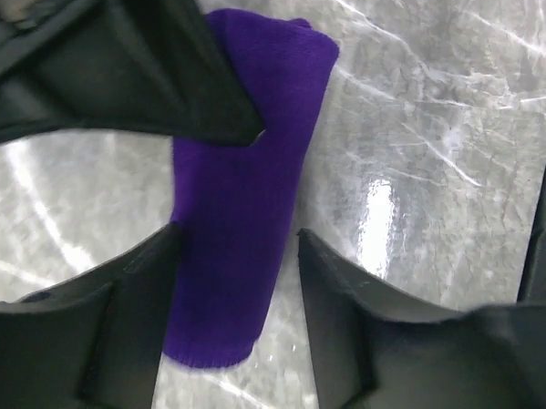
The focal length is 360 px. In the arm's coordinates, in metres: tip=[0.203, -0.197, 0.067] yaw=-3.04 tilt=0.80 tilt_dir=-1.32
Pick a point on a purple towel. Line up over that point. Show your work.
Purple towel: pixel (234, 192)
Going straight down, the gripper lands at: (239, 234)
Gap right in the picture ≈ -0.002 m
Gap up in the picture ≈ 0.017 m
Picture right, in the arm's axes = (cos(yaw), sin(yaw)) = (cos(-3.04), sin(-3.04)) = (-0.995, -0.101)
Picture up, in the arm's axes = (-sin(yaw), cos(yaw)) = (0.101, -0.995)
Move = gap right * picture right + gap up * picture up = -0.002 * (-0.995, -0.101) + 0.017 * (0.101, -0.995) = (0.004, -0.017) m
Goal = tip + move = (0.203, -0.197) + (0.004, -0.017) = (0.207, -0.214) m
Distance to move = sqrt(0.004^2 + (-0.017)^2) = 0.017 m
Lined up already (within 0.02 m)? 0.017 < 0.02, so yes
